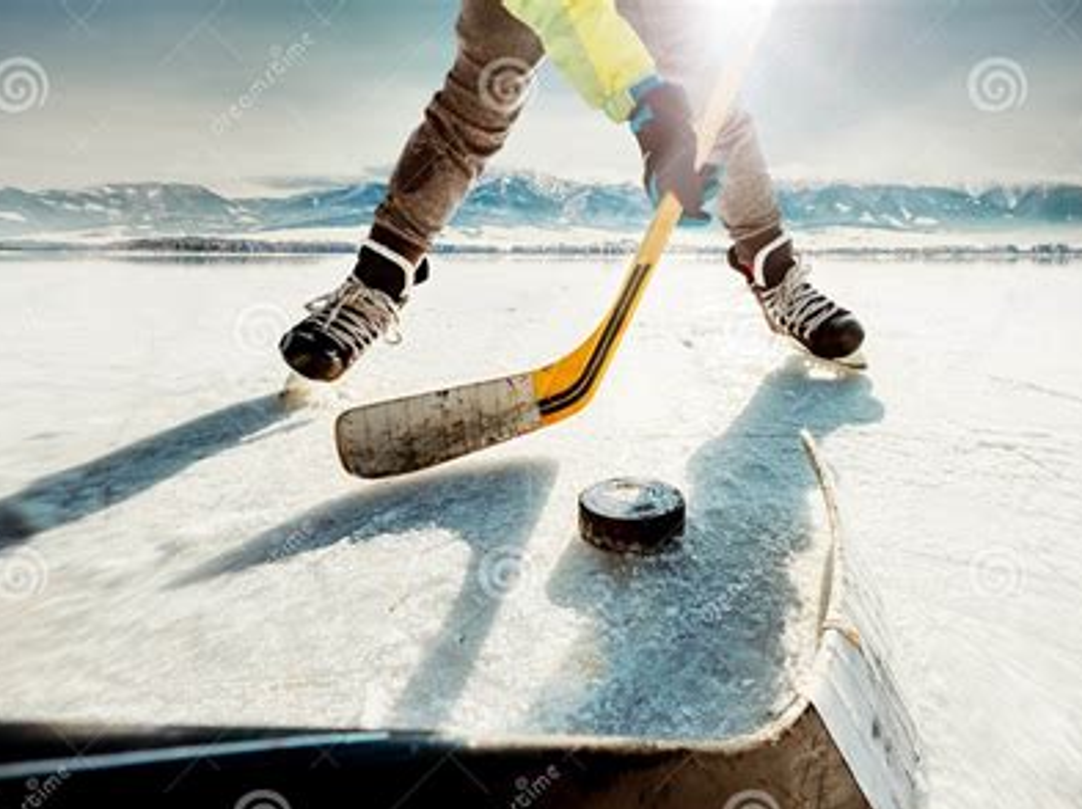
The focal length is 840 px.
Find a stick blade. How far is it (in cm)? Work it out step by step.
Location: (436, 427)
Edges: (340, 449), (535, 400)
Size in the image = sqrt((535 - 340)**2 + (449 - 400)**2) = 201 px
Physical size ~ 19.3 cm
Depth = focal length * physical size / size in the image = 840 * 19.3 / 201 = 80.7 cm
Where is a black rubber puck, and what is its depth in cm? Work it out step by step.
Location: (631, 515)
Edges: (582, 515), (684, 513)
Size in the image = sqrt((684 - 582)**2 + (515 - 513)**2) = 102 px
Physical size ~ 8.0 cm
Depth = focal length * physical size / size in the image = 840 * 8.0 / 102 = 65.9 cm
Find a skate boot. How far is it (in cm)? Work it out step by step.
Location: (353, 315)
Edges: (295, 370), (425, 260)
Size in the image = sqrt((425 - 295)**2 + (370 - 260)**2) = 170 px
Physical size ~ 21.4 cm
Depth = focal length * physical size / size in the image = 840 * 21.4 / 170 = 105.7 cm
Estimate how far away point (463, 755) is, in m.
0.383
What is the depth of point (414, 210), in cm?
107.9
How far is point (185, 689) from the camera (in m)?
0.522
